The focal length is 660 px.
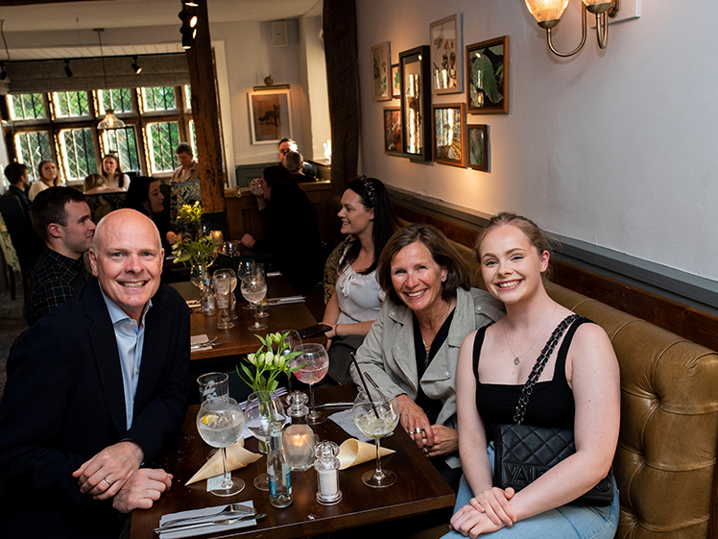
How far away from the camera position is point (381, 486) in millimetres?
1680

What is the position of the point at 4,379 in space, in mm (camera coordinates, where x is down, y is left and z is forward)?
(863, 2798, 5078)

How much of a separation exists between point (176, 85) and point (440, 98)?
25.6ft

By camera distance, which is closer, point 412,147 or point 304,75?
point 412,147

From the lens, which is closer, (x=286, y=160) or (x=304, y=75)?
(x=286, y=160)

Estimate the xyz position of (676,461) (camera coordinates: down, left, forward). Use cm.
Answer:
(52, -85, 181)

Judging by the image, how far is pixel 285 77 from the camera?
387 inches

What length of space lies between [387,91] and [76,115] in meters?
8.00

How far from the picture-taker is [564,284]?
9.53 ft

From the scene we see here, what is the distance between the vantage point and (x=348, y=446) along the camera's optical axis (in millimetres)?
1837

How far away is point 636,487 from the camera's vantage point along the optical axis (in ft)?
6.20

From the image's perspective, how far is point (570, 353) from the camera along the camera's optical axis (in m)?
1.91

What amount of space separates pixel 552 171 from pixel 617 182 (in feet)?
1.70

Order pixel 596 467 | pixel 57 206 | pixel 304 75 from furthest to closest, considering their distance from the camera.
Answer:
pixel 304 75 > pixel 57 206 > pixel 596 467

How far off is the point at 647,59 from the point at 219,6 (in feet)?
22.5

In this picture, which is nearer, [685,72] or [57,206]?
[685,72]

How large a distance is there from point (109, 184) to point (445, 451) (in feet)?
27.8

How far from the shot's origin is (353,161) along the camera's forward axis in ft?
21.4

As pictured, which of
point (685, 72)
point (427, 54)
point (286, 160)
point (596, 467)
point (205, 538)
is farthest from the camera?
point (286, 160)

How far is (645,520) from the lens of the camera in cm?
186

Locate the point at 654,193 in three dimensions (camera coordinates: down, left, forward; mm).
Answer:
(-264, -1030, 2383)

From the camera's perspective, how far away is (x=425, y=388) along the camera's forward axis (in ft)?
7.96

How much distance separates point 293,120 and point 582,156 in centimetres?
761
